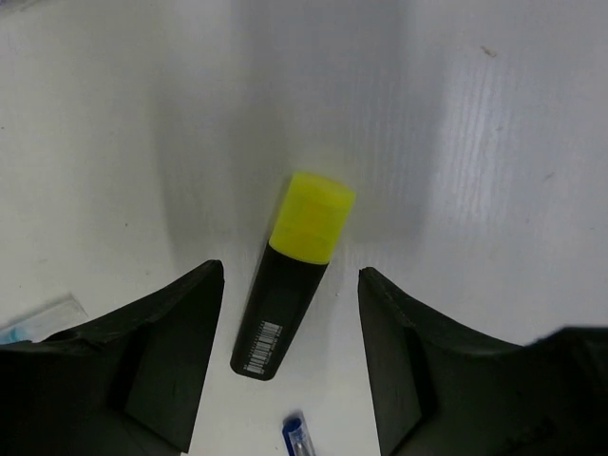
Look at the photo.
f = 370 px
tcp to the yellow-capped highlighter @ (317,203) along the approach axis, how far
[metres] Roughly is fine.
Answer:
~0.02 m
Please say whether the yellow-capped highlighter @ (317,203) lies to the right of the robot's hand.
Answer:
Yes
